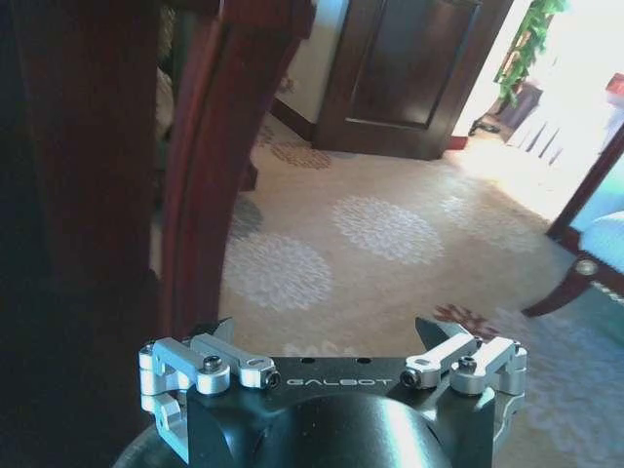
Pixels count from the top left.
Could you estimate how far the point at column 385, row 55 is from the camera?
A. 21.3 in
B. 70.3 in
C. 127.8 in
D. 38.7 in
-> B. 70.3 in
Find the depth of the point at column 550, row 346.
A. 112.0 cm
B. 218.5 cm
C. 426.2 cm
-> A. 112.0 cm
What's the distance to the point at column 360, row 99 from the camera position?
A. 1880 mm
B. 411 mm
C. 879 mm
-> A. 1880 mm
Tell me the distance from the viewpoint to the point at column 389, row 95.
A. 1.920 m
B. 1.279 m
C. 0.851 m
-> A. 1.920 m
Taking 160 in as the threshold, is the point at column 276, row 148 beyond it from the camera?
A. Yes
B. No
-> B. No
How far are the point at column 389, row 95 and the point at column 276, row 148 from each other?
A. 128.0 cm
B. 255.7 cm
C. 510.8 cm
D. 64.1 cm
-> D. 64.1 cm
